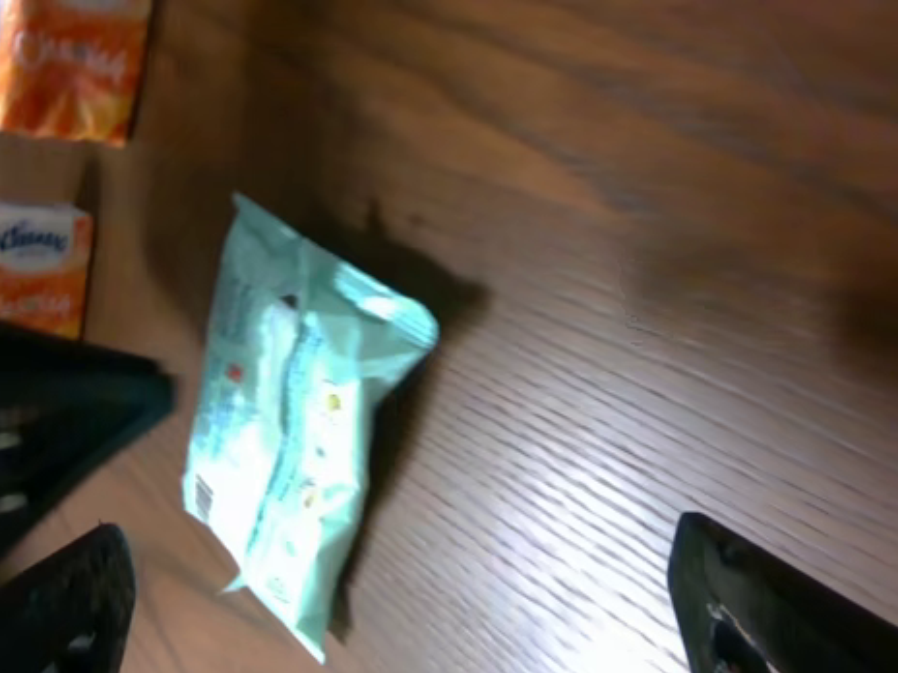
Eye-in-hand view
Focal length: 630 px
> how to center the jaws on the packet near (22, 244)? left or right, up or down, how much
(Unit: millimeters) Return JSON. Positive means right and down.
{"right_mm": -156, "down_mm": -1}
> How far are the tips of the gripper jaws from the package near (66, 45) in millimeters? Return JSON.
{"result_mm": 227}
> Would the gripper still be short of the packet near (22, 244) after advancing 110 millimetres in the direction it points? Return JSON.
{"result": true}
